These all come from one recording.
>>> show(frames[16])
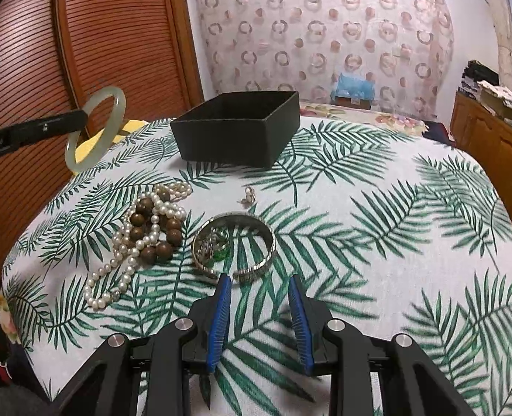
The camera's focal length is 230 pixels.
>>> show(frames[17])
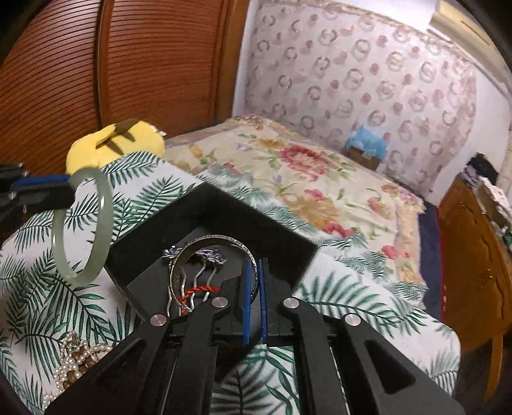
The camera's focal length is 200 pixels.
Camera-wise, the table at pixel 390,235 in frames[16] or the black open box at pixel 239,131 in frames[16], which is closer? the table
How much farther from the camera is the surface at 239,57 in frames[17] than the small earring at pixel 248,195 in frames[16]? 1.371 metres
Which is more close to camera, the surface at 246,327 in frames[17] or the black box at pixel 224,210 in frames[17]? the surface at 246,327 in frames[17]
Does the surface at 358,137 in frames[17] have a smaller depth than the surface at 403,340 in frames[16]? no
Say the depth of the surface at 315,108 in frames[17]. about 1.644 metres
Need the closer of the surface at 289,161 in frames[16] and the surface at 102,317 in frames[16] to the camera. the surface at 102,317 in frames[16]
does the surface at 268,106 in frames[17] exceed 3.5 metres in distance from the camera no
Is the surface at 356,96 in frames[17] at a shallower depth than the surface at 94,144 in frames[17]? no
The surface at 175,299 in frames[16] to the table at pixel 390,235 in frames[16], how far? about 0.169 metres
